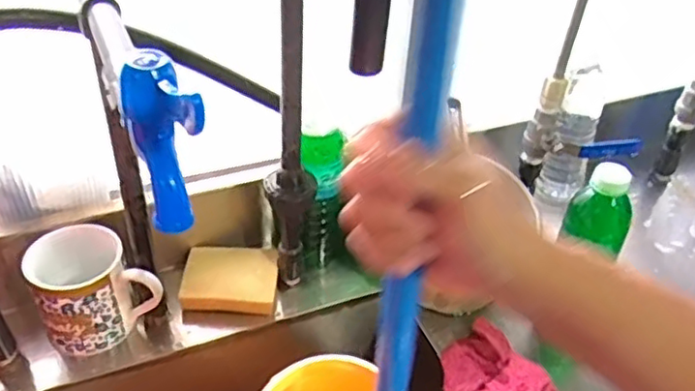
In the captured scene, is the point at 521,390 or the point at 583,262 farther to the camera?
the point at 521,390

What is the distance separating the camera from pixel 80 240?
2.129ft

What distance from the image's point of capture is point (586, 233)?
60.6 centimetres

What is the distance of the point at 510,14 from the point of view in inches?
28.89

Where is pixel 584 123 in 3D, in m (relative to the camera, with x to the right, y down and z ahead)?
(0.295, -0.090, 0.806)

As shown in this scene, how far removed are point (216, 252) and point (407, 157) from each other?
1.547 ft

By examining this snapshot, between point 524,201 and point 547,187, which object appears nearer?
point 524,201

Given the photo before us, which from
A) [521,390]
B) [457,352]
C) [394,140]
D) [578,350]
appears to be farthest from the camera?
[457,352]

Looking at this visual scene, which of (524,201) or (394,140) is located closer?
(394,140)

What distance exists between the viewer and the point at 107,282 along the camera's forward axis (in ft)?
2.01

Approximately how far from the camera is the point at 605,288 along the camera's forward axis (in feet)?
1.02

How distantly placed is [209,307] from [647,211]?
0.60 metres

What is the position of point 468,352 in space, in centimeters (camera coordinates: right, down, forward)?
(12.1, 15.8, 64.9)

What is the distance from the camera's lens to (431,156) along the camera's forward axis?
0.29 meters

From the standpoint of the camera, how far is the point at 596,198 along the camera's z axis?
1.927ft

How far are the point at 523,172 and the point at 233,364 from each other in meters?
0.42

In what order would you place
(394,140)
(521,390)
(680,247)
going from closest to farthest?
(394,140) < (521,390) < (680,247)

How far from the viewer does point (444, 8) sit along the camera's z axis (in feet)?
0.86

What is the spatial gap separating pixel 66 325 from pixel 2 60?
1.029ft

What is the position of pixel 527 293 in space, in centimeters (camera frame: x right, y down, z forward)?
(8.9, 4.9, 32.0)

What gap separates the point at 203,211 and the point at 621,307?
511 mm

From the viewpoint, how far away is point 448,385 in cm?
61.8

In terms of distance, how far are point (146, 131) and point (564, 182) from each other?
653 millimetres
